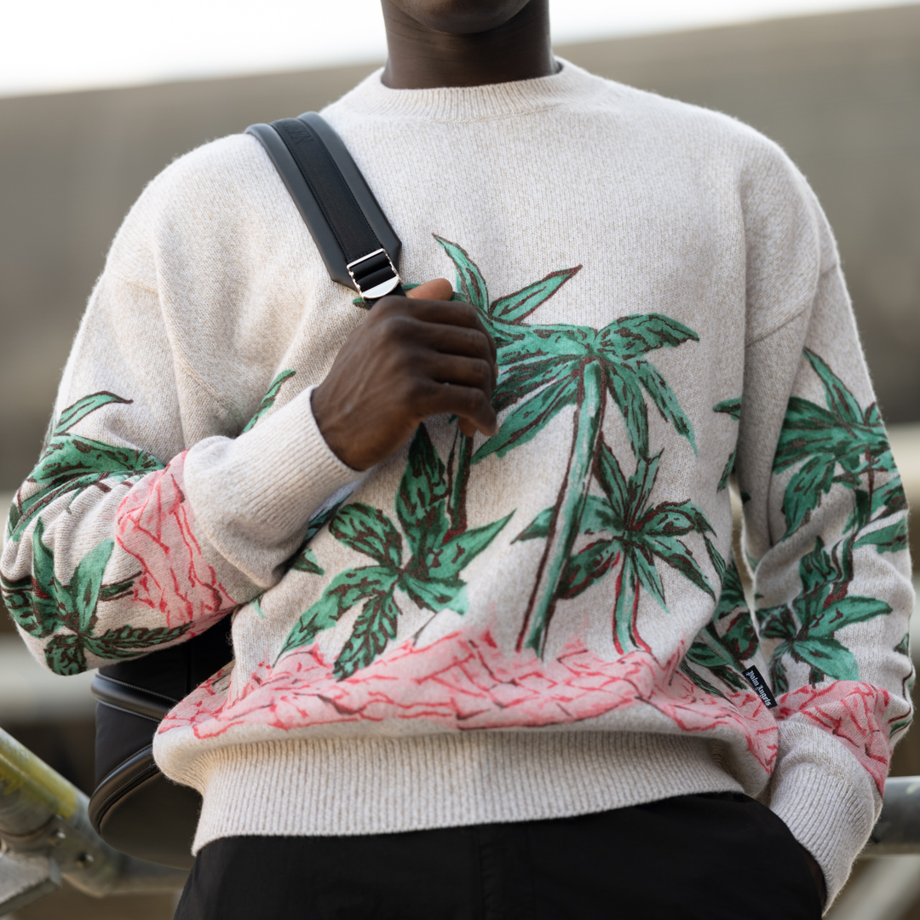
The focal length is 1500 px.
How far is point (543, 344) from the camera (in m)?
1.093
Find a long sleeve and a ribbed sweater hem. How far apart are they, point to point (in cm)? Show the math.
Long sleeve: pixel (825, 562), depth ~ 121.7 cm
Ribbed sweater hem: pixel (440, 782), depth ~ 99.0 cm
Offset across the image ~ 33.5 cm
Depth offset = 121.7 - 99.0 = 22.7 cm
Distance = sqrt(offset across the image**2 + depth offset**2) = sqrt(33.5**2 + 22.7**2) = 40.5 cm
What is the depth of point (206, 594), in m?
1.064
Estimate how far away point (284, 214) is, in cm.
113.7
